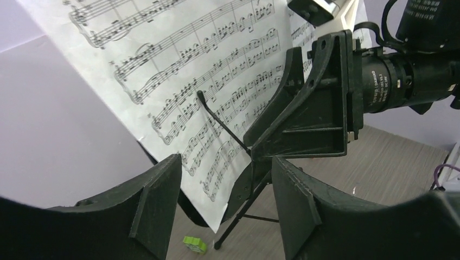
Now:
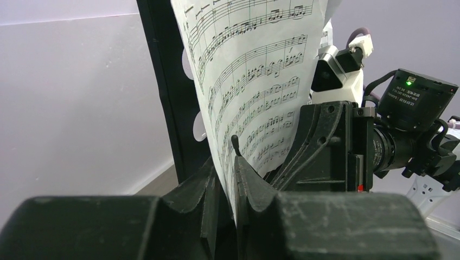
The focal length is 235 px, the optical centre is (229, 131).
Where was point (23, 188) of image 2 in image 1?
[111, 147]
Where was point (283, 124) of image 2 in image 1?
[275, 79]
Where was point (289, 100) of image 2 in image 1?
[273, 54]
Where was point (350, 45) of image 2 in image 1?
out of view
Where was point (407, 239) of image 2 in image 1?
on the gripper
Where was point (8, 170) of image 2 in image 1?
[98, 135]
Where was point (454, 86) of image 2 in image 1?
moved
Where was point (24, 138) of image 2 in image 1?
[103, 110]
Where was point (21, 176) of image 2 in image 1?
[108, 138]
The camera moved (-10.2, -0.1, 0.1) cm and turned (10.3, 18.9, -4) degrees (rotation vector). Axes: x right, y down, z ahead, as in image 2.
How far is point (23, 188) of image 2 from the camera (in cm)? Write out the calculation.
Same point in image 1: (111, 147)
Lens distortion: small
Corrected for the turn = (111, 147) rotated by (-10.3, -18.9, 4) degrees = (-20, 187)
Parallax in x = -20 - 23 = -43 px
Pixels from centre = -20 - 229 = -249 px
Depth = (focal length · move right - pixels from centre · move ahead) / parallax = (235 · (-10.2) - (-249) · 0.1) / (-43) = (-2397 - (-24.9)) / (-43) = -2372.1 / (-43) = 55.2 cm
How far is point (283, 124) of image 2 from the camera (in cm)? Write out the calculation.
Same point in image 1: (275, 79)
Lens distortion: small
Corrected for the turn = (275, 79) rotated by (-10.3, -18.9, 4) degrees = (198, 123)
Parallax in x = 198 - 283 = -85 px
Pixels from centre = 198 - 229 = -31 px
Depth = (focal length · move right - pixels from centre · move ahead) / parallax = (235 · (-10.2) - (-31) · 0.1) / (-85) = (-2397 - (-3.1)) / (-85) = -2393.9 / (-85) = 28.2 cm
